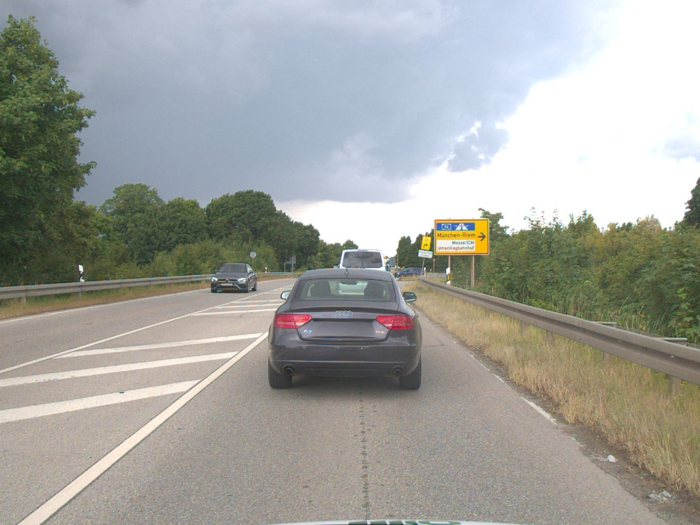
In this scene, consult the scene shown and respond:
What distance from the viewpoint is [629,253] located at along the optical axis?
116 feet

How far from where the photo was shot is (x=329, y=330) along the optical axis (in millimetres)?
7653

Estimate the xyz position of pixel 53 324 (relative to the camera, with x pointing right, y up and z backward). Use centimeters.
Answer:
(-695, -139, -1675)

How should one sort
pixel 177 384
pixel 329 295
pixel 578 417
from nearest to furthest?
pixel 578 417 → pixel 329 295 → pixel 177 384

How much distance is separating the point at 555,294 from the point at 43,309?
1424 cm

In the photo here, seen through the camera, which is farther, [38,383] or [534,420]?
[38,383]

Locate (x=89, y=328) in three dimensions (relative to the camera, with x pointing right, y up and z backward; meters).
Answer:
(-5.72, -1.39, -15.69)

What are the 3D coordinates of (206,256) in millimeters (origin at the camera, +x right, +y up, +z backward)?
(-11301, 491, -55960)

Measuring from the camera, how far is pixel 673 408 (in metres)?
6.24

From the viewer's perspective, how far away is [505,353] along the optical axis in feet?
35.1

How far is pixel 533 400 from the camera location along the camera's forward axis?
7660 mm

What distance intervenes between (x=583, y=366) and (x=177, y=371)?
17.4ft

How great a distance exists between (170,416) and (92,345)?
6.24m

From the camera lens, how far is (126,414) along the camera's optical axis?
6.98 m

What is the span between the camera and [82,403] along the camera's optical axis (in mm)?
7590

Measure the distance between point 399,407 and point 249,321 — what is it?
11.1m

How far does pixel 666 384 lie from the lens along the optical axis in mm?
7075

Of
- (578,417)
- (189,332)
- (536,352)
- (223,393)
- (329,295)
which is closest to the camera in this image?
(578,417)

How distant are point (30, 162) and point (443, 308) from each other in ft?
44.5

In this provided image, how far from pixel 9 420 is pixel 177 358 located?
4.20 metres

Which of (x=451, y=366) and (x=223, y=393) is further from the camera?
(x=451, y=366)

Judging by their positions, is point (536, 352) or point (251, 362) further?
point (251, 362)

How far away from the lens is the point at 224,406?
7.40 metres
